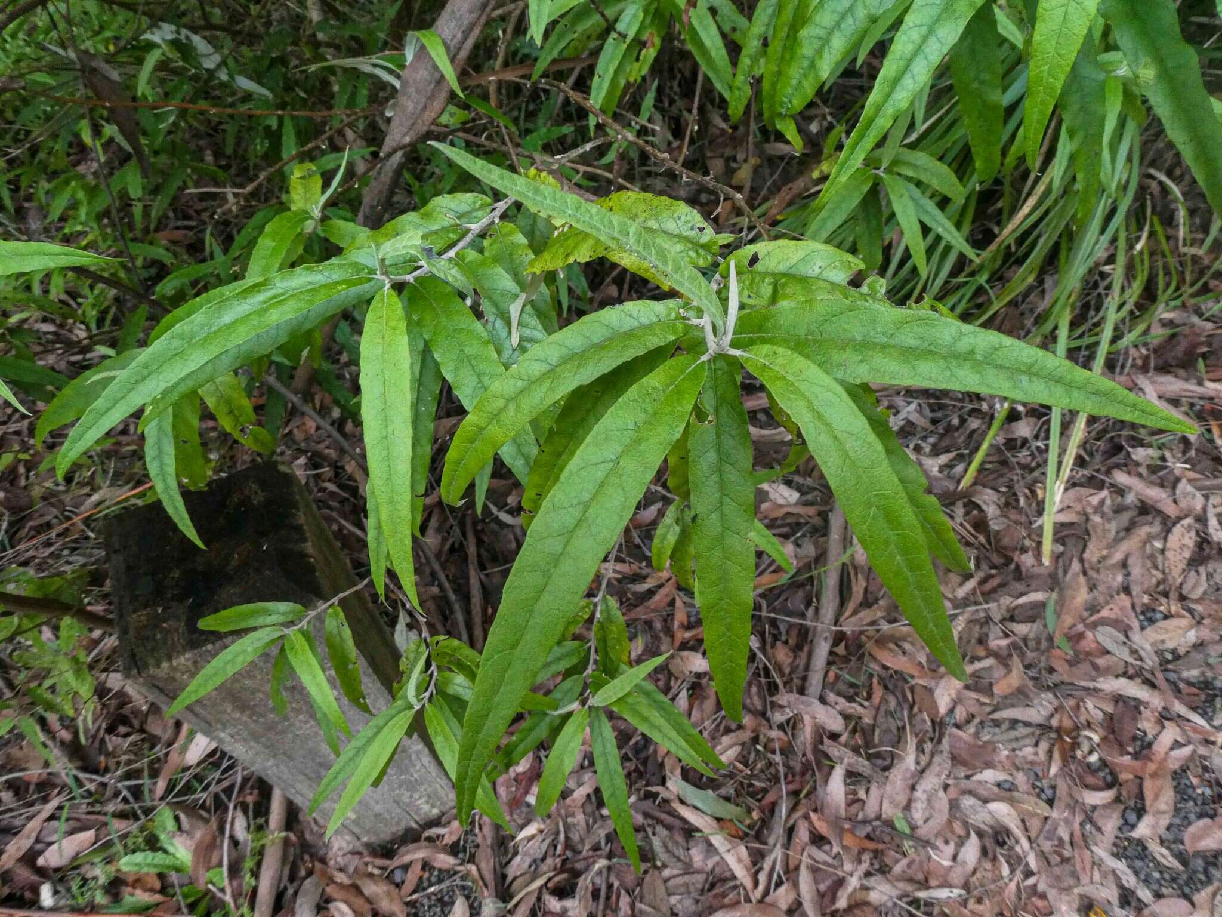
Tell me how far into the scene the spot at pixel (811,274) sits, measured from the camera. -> 36 centimeters
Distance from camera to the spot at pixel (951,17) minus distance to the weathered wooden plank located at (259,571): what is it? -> -19 centimeters
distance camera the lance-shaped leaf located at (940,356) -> 28 centimeters
